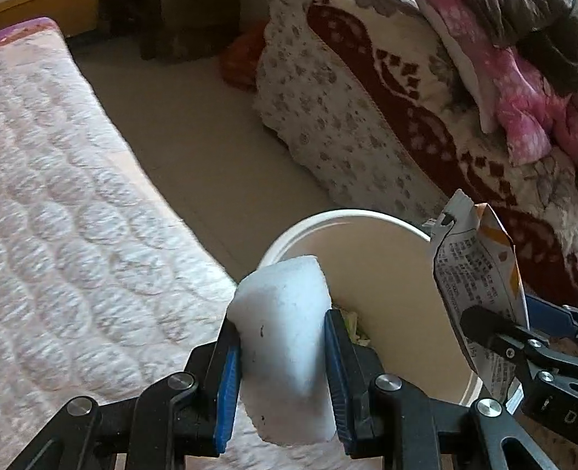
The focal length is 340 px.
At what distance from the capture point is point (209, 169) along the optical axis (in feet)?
2.881

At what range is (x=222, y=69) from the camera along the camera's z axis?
3.739ft

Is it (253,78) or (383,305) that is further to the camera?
(253,78)

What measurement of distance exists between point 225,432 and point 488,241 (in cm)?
13.5

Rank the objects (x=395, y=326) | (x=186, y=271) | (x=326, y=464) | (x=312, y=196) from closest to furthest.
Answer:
(x=326, y=464) < (x=186, y=271) < (x=395, y=326) < (x=312, y=196)

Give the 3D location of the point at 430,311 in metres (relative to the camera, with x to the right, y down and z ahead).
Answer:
(0.183, 0.098, 0.401)

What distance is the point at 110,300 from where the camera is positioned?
0.571 ft

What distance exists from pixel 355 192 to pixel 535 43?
0.536m

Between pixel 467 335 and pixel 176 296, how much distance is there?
6.45 inches

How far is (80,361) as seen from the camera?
0.148m

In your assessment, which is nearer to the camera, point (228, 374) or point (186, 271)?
point (228, 374)

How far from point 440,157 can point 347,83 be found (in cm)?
25.2

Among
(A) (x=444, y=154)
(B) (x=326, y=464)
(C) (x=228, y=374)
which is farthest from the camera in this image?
(A) (x=444, y=154)

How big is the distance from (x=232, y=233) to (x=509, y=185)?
590 millimetres

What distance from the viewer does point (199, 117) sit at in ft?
3.272

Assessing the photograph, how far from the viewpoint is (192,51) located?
1.182 meters

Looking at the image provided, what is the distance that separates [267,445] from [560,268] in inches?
21.31

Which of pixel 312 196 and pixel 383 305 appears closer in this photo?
pixel 383 305

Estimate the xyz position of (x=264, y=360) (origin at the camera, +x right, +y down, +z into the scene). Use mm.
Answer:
(-7, 39, 100)

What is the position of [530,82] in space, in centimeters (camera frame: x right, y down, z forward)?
(42.0, -26.5, 42.9)

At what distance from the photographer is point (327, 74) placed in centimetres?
67.7

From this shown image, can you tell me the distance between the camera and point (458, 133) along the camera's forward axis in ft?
1.682

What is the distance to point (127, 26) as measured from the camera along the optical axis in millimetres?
1235
